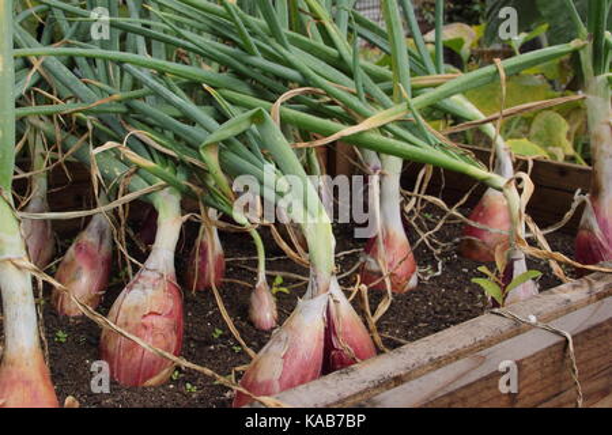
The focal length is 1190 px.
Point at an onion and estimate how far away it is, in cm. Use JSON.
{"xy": [150, 307], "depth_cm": 93.9}
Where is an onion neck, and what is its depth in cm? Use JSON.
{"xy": [166, 230], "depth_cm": 98.1}
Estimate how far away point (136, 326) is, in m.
0.933
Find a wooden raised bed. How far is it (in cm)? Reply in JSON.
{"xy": [479, 337], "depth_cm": 87.3}
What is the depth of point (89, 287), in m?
1.055
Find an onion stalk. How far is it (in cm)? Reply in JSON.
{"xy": [316, 307], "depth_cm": 87.7}
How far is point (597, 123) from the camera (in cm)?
112.9
